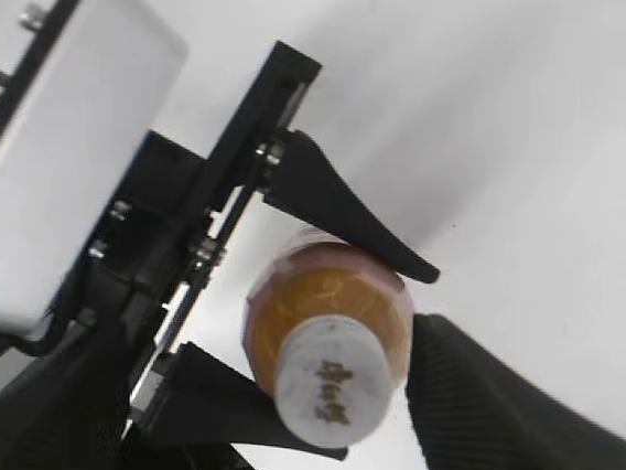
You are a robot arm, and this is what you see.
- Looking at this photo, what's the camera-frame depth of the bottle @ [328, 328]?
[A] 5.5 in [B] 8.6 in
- [A] 5.5 in
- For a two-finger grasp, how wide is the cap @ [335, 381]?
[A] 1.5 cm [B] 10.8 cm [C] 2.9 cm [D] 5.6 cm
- [C] 2.9 cm
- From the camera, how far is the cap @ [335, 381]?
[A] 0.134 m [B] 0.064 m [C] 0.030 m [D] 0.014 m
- [A] 0.134 m
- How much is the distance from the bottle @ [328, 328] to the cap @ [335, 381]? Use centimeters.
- 1.4 cm
